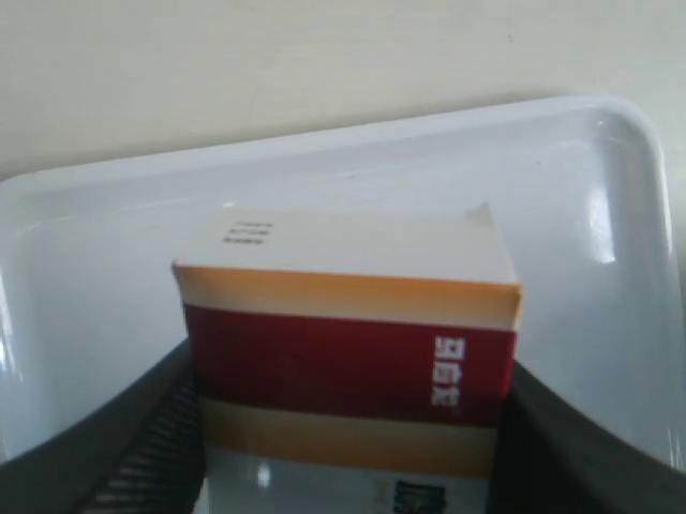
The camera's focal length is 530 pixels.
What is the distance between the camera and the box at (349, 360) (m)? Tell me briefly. Close to 0.086 m.
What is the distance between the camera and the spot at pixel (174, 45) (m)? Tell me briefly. Close to 0.182 m.
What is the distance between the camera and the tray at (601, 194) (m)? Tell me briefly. Close to 0.215 m.
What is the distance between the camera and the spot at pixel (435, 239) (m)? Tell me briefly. Close to 0.092 m.
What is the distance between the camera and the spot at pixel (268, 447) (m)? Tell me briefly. Close to 0.094 m.
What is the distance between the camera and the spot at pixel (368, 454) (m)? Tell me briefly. Close to 0.092 m.
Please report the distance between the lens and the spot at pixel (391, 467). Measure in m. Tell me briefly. Looks like 0.092 m.
